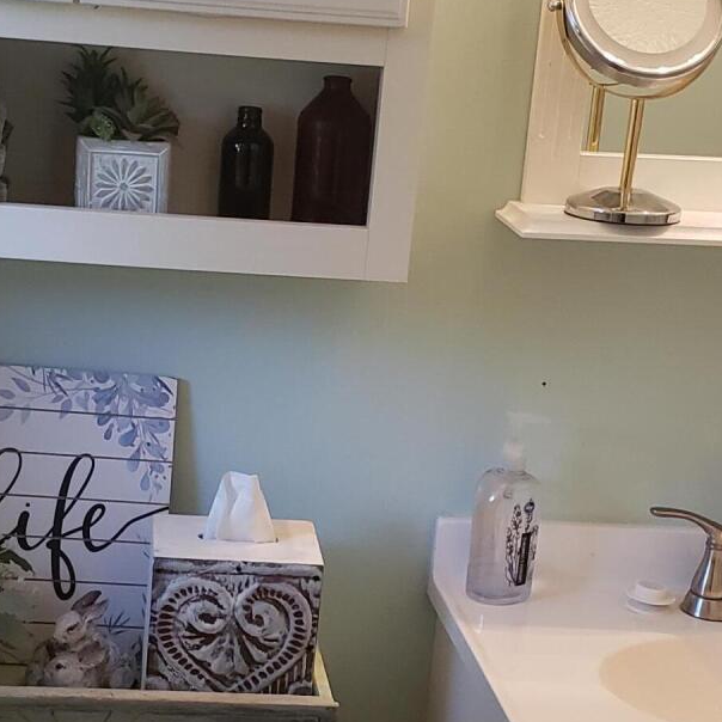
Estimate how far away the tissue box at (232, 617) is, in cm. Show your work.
Opposite edges: (148, 606), (321, 606)
Physical span ≈ 15.9 cm
Span in pixels = 321 - 148 = 173 px
Focal length ≈ 1790 px
Depth = focal length × physical span / span in pixels = 1790 × 15.9 / 173 = 164.5 cm
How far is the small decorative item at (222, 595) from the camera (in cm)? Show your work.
Opposite edges: (201, 517), (201, 692)
Physical span ≈ 16.0 cm
Span in pixels = 692 - 517 = 175 px
Depth = focal length × physical span / span in pixels = 1790 × 16.0 / 175 = 163.7 cm
